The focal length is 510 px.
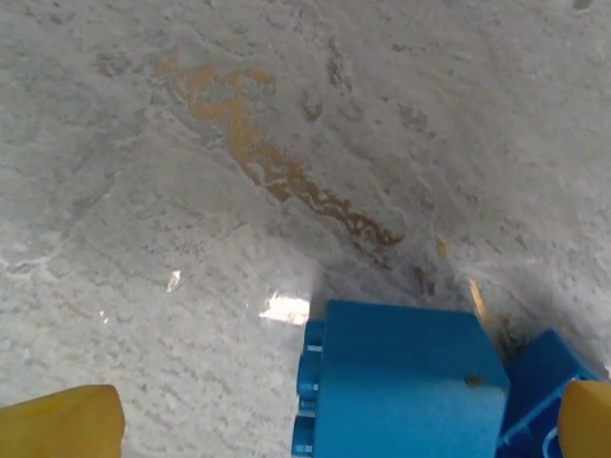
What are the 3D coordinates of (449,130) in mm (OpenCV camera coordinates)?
(34, -23, 116)

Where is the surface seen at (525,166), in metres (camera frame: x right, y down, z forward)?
(0.052, -0.015, 0.117)

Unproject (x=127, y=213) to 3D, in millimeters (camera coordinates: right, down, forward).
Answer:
(-45, -4, 129)

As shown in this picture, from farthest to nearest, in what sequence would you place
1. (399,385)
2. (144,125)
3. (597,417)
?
(144,125) > (399,385) > (597,417)

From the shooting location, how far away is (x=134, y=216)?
0.129 metres

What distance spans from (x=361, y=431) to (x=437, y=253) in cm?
4.7

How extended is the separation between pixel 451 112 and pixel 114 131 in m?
0.080

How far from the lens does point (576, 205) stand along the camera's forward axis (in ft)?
0.387

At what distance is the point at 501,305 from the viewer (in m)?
0.127

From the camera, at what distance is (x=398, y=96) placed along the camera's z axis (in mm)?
115

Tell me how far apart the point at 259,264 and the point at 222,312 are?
0.056ft

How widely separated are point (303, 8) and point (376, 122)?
0.099 feet

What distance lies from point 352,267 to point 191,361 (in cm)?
5.2

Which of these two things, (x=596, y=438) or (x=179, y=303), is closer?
(x=596, y=438)

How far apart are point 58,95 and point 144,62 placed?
0.075ft

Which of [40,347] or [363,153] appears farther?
[40,347]

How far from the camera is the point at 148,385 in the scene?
0.468ft

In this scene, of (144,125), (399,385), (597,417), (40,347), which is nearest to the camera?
(597,417)

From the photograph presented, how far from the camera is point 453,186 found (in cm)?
11.9

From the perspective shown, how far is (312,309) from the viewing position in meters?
0.132

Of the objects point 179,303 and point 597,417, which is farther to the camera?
point 179,303

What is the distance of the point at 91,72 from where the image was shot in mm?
120

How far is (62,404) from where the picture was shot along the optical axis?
3.26 inches
